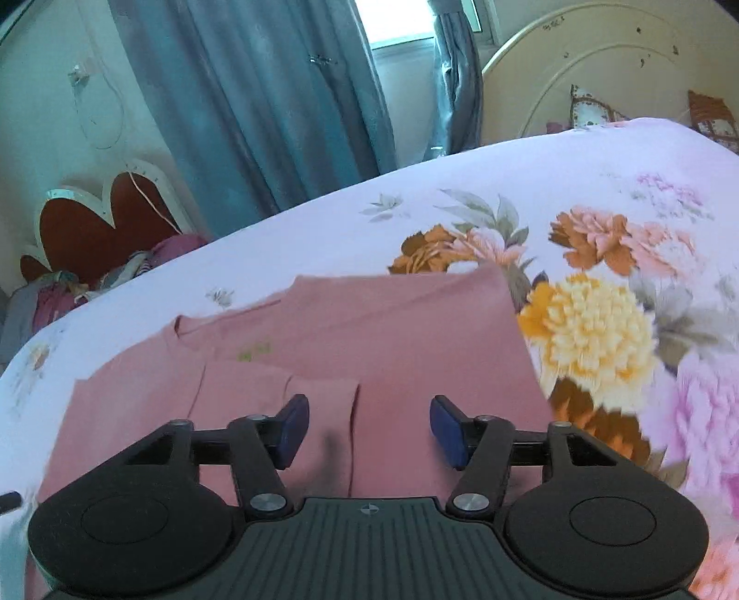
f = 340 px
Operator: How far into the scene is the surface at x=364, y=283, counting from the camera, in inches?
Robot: 13.0 in.
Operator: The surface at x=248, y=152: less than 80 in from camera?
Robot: Yes.
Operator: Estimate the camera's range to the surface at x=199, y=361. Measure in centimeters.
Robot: 31.2 cm.
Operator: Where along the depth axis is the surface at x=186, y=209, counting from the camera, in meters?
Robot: 1.323 m.
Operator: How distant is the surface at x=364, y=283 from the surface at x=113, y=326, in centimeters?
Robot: 42.9 cm.
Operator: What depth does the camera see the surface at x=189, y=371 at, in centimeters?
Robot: 30.6 cm.
